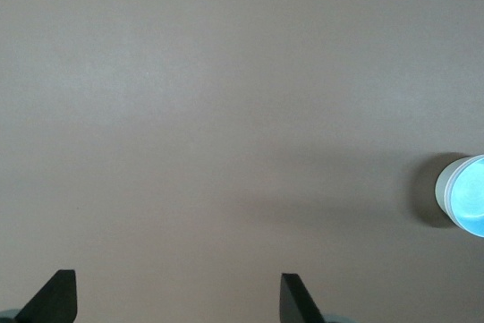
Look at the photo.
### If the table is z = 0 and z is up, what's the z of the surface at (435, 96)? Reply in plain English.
The surface at (435, 96) is 0.0 centimetres above the table.

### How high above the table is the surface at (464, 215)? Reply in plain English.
Measured up from the table, the surface at (464, 215) is at 2.6 centimetres.

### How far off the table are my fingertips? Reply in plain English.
The fingertips are 40.7 centimetres off the table.

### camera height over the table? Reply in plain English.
The camera is 56.0 centimetres above the table.

